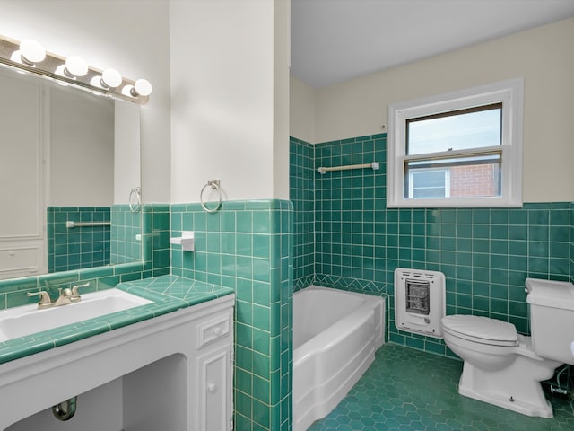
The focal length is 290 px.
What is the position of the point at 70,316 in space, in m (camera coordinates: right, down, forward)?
(-0.93, 0.43, 1.23)

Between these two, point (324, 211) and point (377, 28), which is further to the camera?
point (324, 211)

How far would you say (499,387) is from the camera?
1873 millimetres

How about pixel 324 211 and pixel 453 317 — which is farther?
pixel 324 211

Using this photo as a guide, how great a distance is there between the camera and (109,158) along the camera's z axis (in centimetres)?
149

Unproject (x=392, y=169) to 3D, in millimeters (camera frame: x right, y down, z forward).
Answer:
(945, -414, 2578)

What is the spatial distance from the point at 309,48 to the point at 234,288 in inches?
77.4

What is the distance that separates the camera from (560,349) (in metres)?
1.64

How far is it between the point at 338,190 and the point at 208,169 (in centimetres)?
165

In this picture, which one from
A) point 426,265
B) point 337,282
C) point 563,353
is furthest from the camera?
point 337,282

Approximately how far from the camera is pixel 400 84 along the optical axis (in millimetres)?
2559

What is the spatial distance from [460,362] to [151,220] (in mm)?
2518

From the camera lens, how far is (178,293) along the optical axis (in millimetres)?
1346

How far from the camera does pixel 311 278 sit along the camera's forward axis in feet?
9.95

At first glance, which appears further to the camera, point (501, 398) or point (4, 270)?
point (501, 398)

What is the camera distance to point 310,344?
1793 mm

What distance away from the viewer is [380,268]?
105 inches

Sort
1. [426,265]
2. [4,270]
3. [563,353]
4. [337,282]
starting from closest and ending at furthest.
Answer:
[4,270], [563,353], [426,265], [337,282]

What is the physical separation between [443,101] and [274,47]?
173 centimetres

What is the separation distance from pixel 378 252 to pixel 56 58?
2.56m

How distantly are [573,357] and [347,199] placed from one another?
1.85 metres

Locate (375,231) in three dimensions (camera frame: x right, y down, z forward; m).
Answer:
(0.83, 0.15, 2.69)

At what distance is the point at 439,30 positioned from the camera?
2.06m
